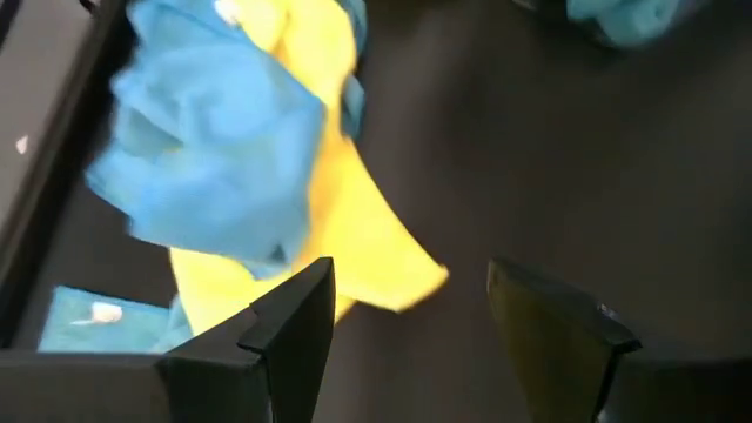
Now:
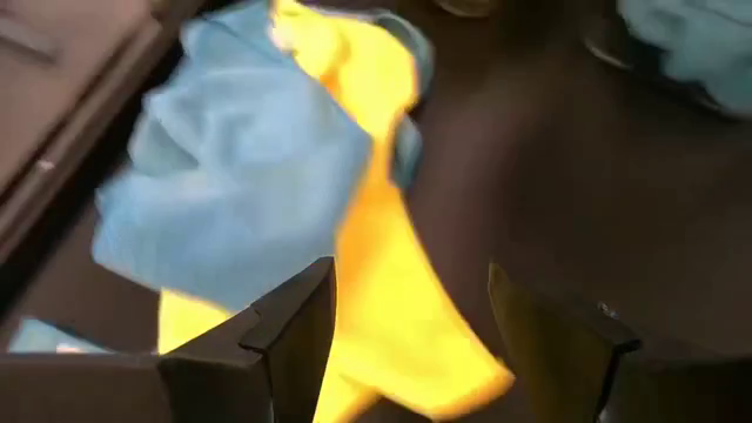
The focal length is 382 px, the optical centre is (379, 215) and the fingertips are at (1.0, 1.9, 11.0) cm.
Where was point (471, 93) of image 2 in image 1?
[404, 45]
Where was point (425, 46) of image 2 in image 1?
[359, 4]
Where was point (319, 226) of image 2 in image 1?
[293, 186]
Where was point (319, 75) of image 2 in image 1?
[268, 47]
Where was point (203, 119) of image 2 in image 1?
[174, 102]
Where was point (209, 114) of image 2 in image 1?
[178, 96]
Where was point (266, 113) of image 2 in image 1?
[228, 88]
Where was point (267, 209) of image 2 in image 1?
[250, 179]
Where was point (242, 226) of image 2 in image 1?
[234, 194]
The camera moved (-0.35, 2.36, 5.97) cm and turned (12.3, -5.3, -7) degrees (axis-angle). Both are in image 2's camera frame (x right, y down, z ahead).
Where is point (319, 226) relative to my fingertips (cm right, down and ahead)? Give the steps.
Same point in image 1: (293, 186)
Lens distortion: small
Corrected for the turn = (293, 186) rotated by (-12.3, 5.3, 7) degrees = (328, 260)
Disparity in y = 260 - 226 = 34 px
Pixels from centre = 260 - 215 = 45 px
Depth = (focal length * move down - pixels from centre * move ahead) / disparity = (382 * 2.36 - 45 * 5.97) / 34 = (901.52 - 268.65) / 34 = 632.87 / 34 = 18.6 cm
Right of the camera = (x - centre x) * depth / focal length = (319 - 379) * 18.6 / 382 = -2.9 cm
Down from the camera = (y - centre y) * depth / focal length = (226 - 215) * 18.6 / 382 = 0.5 cm
From the fingertips = (right, down, depth) - fingertips = (-2.9, 0.5, 18.6) - (1.0, 1.9, 11.0) = (-3.9, -1.4, 7.6) cm
Between the fingers? no
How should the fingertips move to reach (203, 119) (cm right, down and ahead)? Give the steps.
Same point in image 1: (174, 102)
Lens distortion: small
Corrected for the turn = (174, 102) rotated by (-12.3, 5.3, 7) degrees = (234, 170)
Disparity in y = 170 - 119 = 51 px
Pixels from centre = 170 - 215 = -45 px
Depth = (focal length * move down - pixels from centre * move ahead) / disparity = (382 * 2.36 - (-45) * 5.97) / 51 = (901.52 - (-268.65)) / 51 = 1170.17 / 51 = 22.9 cm
Right of the camera = (x - centre x) * depth / focal length = (203 - 379) * 22.9 / 382 = -10.6 cm
Down from the camera = (y - centre y) * depth / focal length = (119 - 215) * 22.9 / 382 = -5.8 cm
From the fingertips = (right, down, depth) - fingertips = (-10.6, -5.8, 22.9) - (1.0, 1.9, 11.0) = (-11.6, -7.7, 11.9) cm
Between the fingers? no
